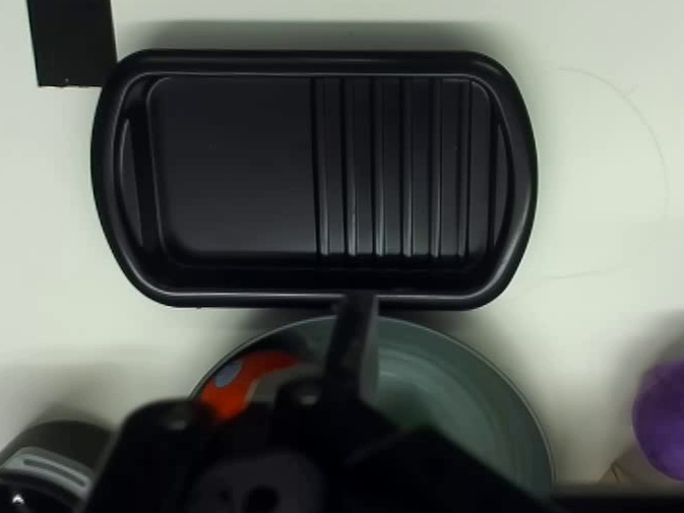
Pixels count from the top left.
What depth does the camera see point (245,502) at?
0.118 meters
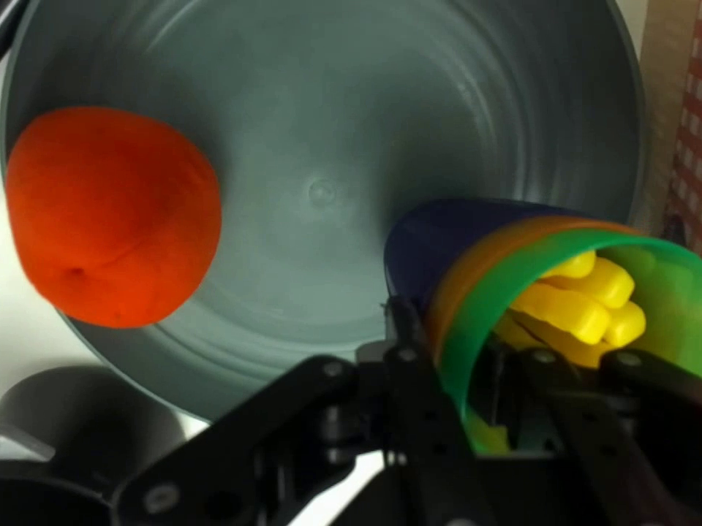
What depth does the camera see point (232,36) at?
0.208 meters
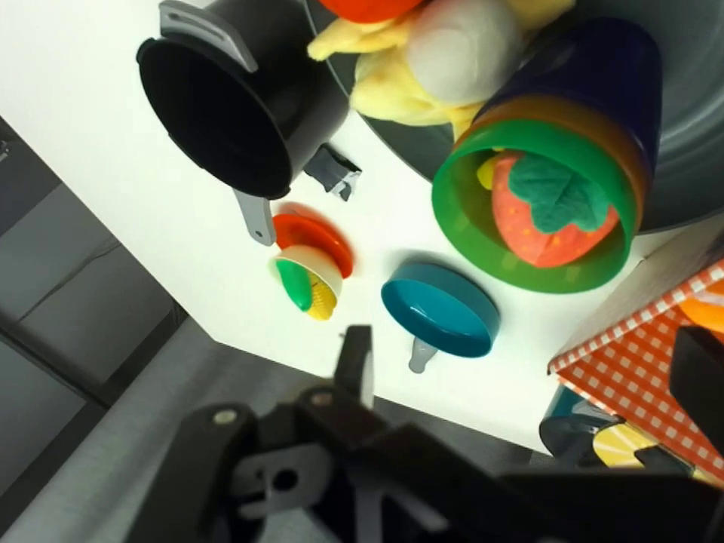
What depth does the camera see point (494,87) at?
0.231 meters
